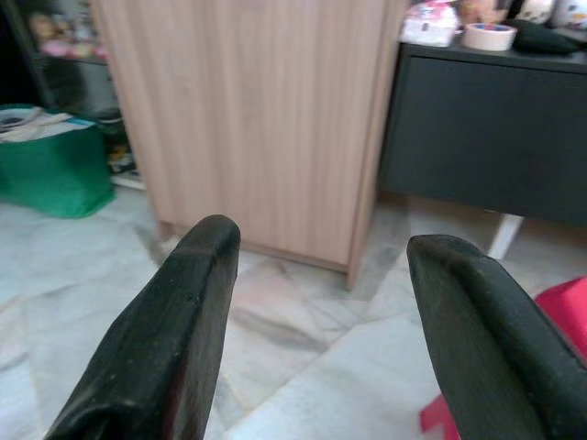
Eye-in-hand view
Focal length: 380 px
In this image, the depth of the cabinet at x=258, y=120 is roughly 749 mm.
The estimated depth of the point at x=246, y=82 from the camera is 706 mm.
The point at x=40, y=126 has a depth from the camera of 1134 mm.
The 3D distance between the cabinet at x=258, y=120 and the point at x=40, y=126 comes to 810 mm.
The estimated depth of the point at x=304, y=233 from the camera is 891 mm.
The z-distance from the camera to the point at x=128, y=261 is 1017 mm.
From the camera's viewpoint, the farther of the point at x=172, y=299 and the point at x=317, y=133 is the point at x=317, y=133.
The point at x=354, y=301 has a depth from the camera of 935 mm.
